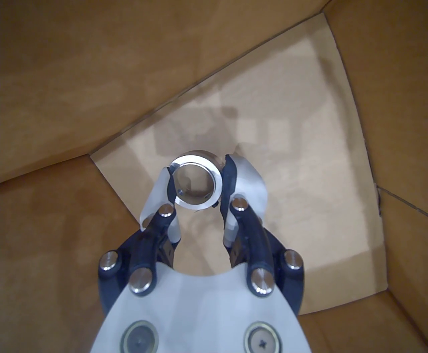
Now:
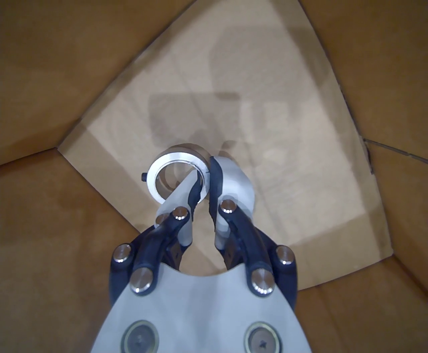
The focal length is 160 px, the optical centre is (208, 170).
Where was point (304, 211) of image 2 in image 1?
[315, 242]
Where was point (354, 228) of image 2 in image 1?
[357, 262]
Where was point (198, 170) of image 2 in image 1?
moved
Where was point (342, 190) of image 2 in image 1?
[351, 227]
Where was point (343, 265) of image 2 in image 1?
[342, 295]
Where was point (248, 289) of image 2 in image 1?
on the gripper
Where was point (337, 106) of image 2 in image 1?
[358, 155]
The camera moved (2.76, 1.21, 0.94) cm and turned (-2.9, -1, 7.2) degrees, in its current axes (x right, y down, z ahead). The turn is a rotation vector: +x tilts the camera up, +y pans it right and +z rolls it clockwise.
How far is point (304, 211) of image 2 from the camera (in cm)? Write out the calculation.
Match in image 1: (315, 242)
Lens distortion: too large to triangulate
Estimated depth ≈ 14.1 cm
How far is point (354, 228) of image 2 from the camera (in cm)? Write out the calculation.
Match in image 1: (357, 262)
Lens distortion: too large to triangulate
Estimated depth ≈ 14.3 cm
